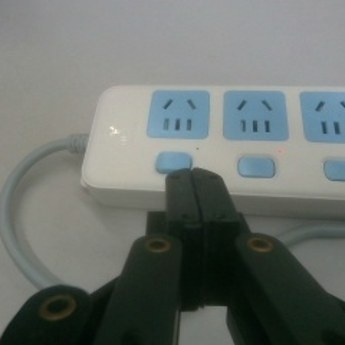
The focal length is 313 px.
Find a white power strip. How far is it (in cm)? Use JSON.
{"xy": [247, 148], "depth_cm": 16.2}
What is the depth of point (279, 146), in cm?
16.1
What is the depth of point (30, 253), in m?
0.18
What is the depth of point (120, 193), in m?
0.17
